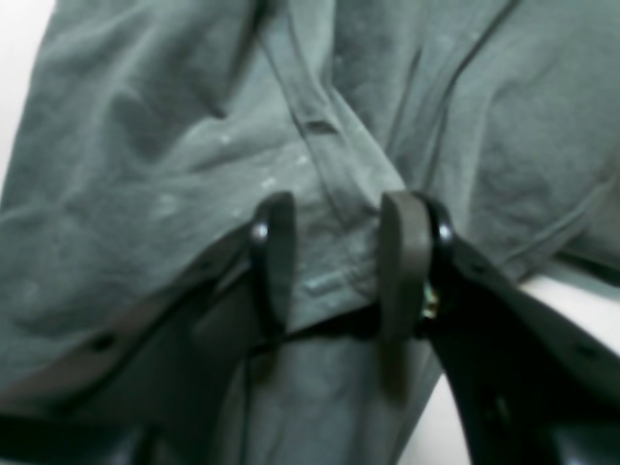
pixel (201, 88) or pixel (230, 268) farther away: pixel (201, 88)
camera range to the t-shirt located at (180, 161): 130 mm
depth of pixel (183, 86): 128 mm
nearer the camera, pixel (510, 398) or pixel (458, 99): pixel (510, 398)
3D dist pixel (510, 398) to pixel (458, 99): 110 mm
